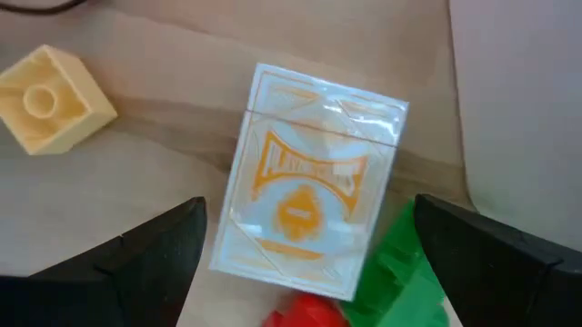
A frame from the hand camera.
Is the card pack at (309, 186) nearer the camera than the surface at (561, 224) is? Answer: Yes
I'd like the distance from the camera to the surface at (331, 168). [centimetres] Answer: Close to 12.6 centimetres.
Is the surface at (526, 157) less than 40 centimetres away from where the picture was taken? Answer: Yes
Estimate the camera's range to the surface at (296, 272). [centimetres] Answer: The surface at (296, 272) sits about 13.0 centimetres away.
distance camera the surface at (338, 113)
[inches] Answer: It's roughly 4.9 inches from the lens.
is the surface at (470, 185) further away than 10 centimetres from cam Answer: Yes
